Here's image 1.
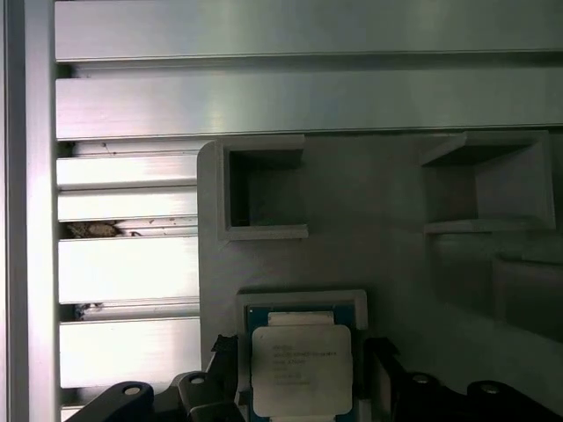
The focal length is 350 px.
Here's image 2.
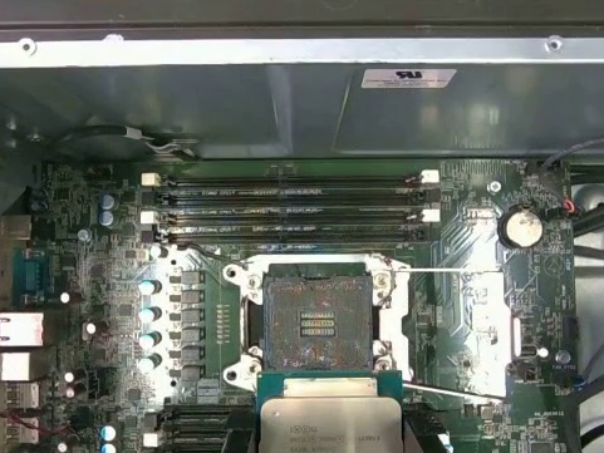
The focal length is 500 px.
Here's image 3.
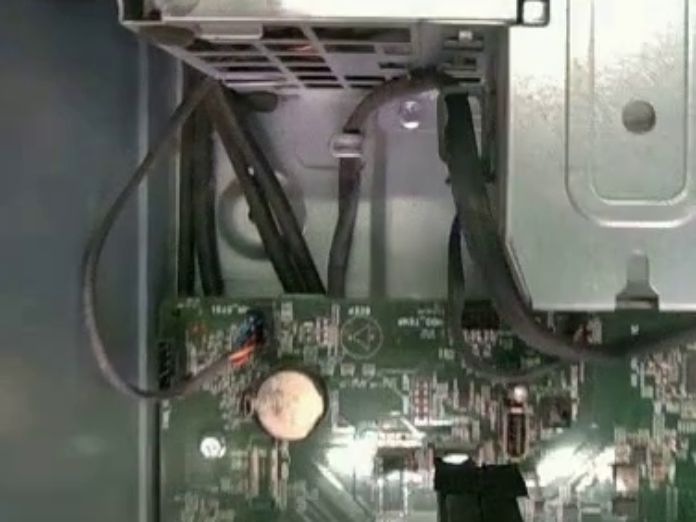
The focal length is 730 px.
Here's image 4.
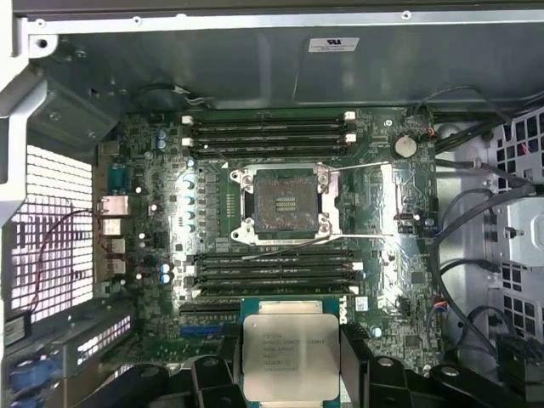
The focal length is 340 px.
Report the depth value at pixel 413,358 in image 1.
The distance between the camera and pixel 413,358 in image 1 comes out to 16.5 cm.
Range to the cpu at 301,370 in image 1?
The image puts the cpu at 301,370 in image 1 at a depth of 14.8 cm.
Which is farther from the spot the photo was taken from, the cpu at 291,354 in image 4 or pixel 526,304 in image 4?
Of the two, the cpu at 291,354 in image 4 and pixel 526,304 in image 4, the farther is pixel 526,304 in image 4.
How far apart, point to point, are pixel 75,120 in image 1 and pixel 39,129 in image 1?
Going straight from pixel 75,120 in image 1 to pixel 39,129 in image 1 covers 1.8 cm.
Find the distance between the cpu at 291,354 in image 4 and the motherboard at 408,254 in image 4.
The estimated distance from the motherboard at 408,254 in image 4 to the cpu at 291,354 in image 4 is 21.0 cm.
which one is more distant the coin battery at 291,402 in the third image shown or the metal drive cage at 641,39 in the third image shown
Between the metal drive cage at 641,39 in the third image shown and the coin battery at 291,402 in the third image shown, the one that lies farther from the camera is the coin battery.
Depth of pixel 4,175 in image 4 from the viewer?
Looking through the camera, pixel 4,175 in image 4 is about 18.3 cm away.
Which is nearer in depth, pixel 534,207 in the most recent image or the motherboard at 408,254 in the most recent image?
Of pixel 534,207 in the most recent image and the motherboard at 408,254 in the most recent image, the camera is closer to pixel 534,207 in the most recent image.
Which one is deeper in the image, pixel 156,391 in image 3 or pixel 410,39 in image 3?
When pixel 410,39 in image 3 and pixel 156,391 in image 3 are compared by camera distance, the farther is pixel 156,391 in image 3.
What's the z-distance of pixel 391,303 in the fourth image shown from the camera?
Measured from the camera, pixel 391,303 in the fourth image shown is 31.4 cm away.
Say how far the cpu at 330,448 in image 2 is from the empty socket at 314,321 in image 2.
A string stretched from the cpu at 330,448 in image 2 to the empty socket at 314,321 in image 2 would measure 12.8 cm.
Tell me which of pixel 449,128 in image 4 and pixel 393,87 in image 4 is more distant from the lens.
Of pixel 449,128 in image 4 and pixel 393,87 in image 4, the camera is farther from pixel 449,128 in image 4.
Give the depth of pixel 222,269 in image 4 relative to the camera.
The estimated depth of pixel 222,269 in image 4 from the camera is 31.2 cm.
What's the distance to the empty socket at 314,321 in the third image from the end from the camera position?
The empty socket at 314,321 in the third image from the end lies at roughly 27.0 cm from the camera.
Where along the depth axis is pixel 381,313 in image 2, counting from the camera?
Along the camera's viewing axis, pixel 381,313 in image 2 is 26.6 cm out.
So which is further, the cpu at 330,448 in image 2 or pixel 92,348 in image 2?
Between the cpu at 330,448 in image 2 and pixel 92,348 in image 2, the object deeper in the scene is pixel 92,348 in image 2.
